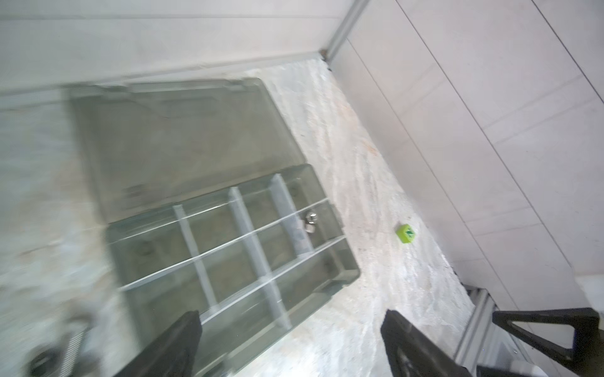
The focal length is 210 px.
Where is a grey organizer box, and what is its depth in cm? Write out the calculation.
Location: (221, 254)
Edge pixels: (131, 310), (346, 242)
Span in pixels = √((346 - 131)² + (310 - 242)²) = 225 px
Real span ≈ 31.7 cm
Distance from the camera = focal length × real span / span in pixels = 210 × 31.7 / 225 = 29.6 cm
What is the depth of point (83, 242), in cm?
25.1
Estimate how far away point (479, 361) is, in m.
0.446
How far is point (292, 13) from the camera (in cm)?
44.4
